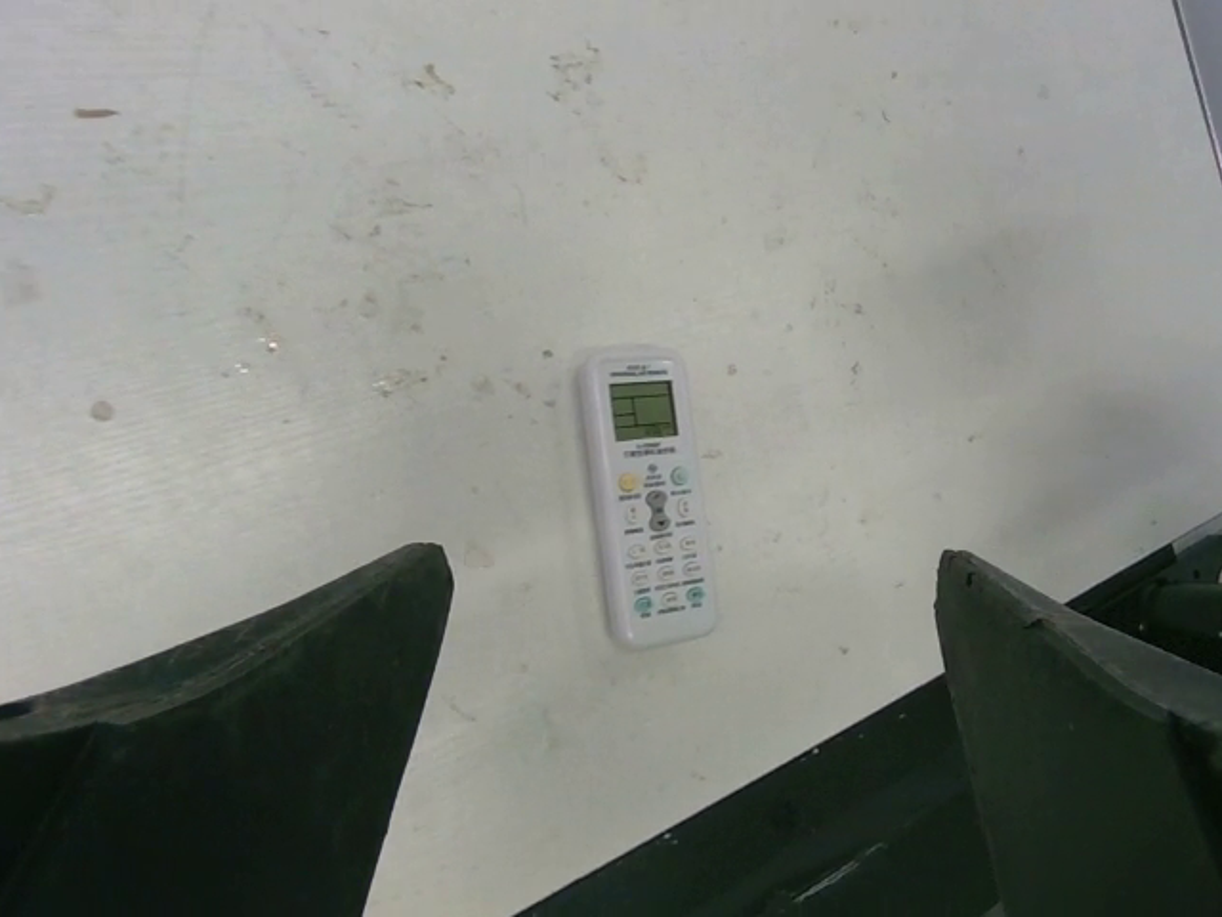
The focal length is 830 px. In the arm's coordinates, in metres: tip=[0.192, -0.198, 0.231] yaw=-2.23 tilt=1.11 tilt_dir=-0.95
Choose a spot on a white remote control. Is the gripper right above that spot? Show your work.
White remote control: at (631, 381)
Where the gripper would land: (449, 576)
Offset right in the image ≈ 0.072 m
Offset up in the image ≈ 0.087 m
Image right, in the arm's axes = (cos(yaw), sin(yaw)) = (cos(-2.23), sin(-2.23)) = (-0.612, -0.790)
Image up, in the arm's axes = (-sin(yaw), cos(yaw)) = (0.790, -0.612)
Move = offset right · image right + offset up · image up = 0.072 · (-0.612, -0.790) + 0.087 · (0.790, -0.612) = (0.025, -0.110) m
Goal = tip + move = (0.192, -0.198) + (0.025, -0.110) = (0.217, -0.308) m
Distance to move = √(0.025² + (-0.110)²) = 0.113 m
Lined up (within 0.02 m)? 0.113 ≥ 0.02, so no
